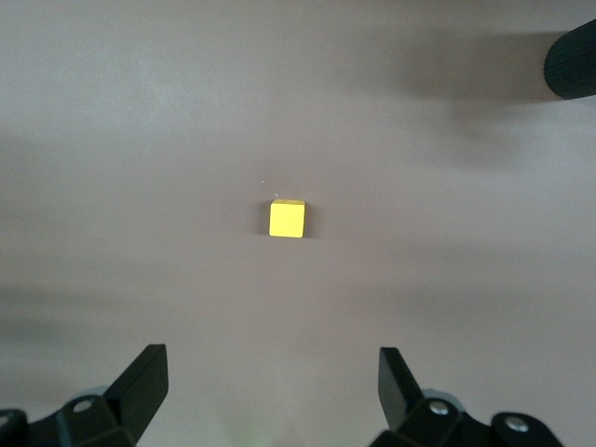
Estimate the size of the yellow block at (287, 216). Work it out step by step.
Actual size ≈ 5.4 cm
Edge pixels: (286, 237), (288, 200)
Size in the image = √((288 - 286)² + (237 - 200)²) = 37 px
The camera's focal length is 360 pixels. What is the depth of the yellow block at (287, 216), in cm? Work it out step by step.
Distance = focal length × actual size / size in the image = 360 × 5.4 / 37 = 52.5 cm
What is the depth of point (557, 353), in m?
0.621
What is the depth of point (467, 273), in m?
0.596
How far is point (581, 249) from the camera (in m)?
0.583
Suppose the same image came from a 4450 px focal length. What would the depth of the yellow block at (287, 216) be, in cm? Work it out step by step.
Distance = focal length × actual size / size in the image = 4450 × 5.4 / 37 = 649.5 cm
